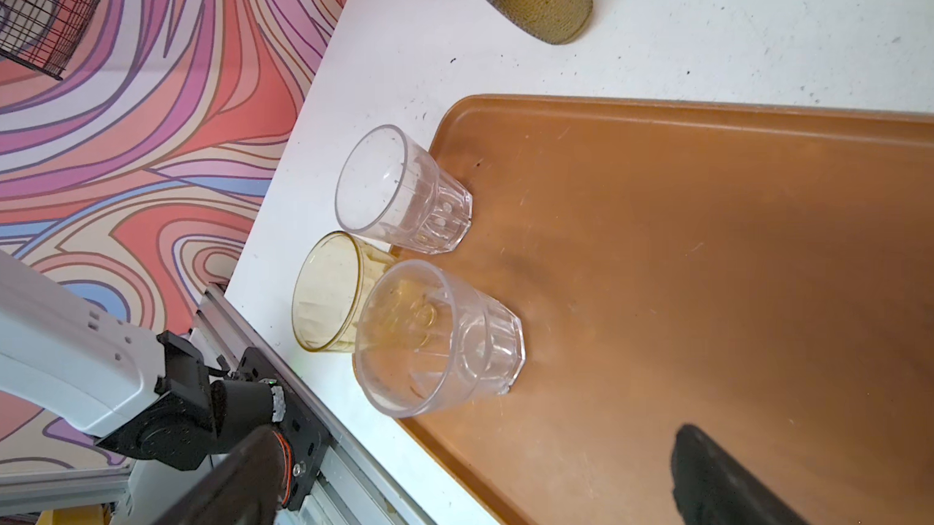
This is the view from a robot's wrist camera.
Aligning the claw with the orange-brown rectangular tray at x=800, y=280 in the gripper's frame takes 171 millimetres right and 35 millimetres down.
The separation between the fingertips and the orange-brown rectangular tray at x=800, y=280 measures 205 millimetres.
